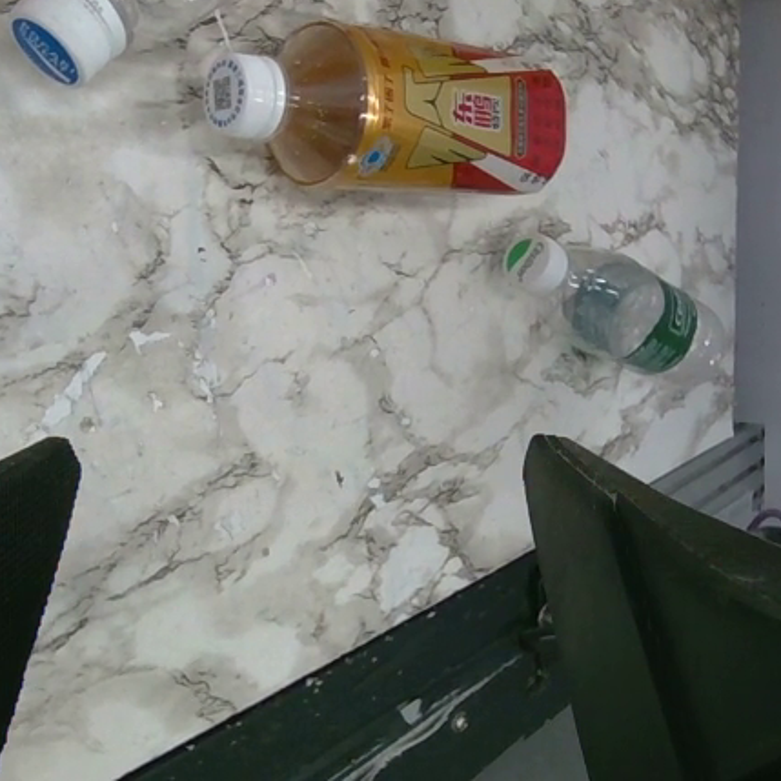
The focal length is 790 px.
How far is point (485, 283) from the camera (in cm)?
46.2
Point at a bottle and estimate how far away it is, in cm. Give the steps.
Position in the image: (379, 108)
Endpoints: (381, 188), (387, 32)
Apparent size = sqrt((387 - 381)**2 + (188 - 32)**2) = 156 px
Real size ~ 6.1 cm
Depth = focal length * real size / apparent size = 790 * 6.1 / 156 = 30.9 cm
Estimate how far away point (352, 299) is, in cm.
38.8
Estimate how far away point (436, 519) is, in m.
0.447
